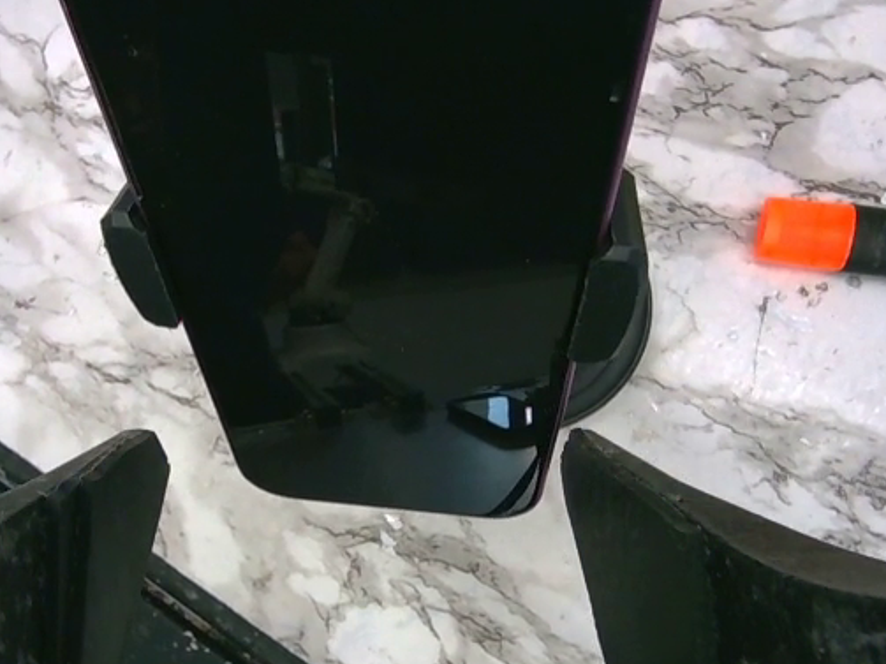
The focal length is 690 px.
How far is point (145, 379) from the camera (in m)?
0.37
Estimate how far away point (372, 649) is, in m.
0.33
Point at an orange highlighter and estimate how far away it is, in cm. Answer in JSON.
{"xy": [816, 236], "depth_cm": 27.3}
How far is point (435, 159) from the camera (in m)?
0.09
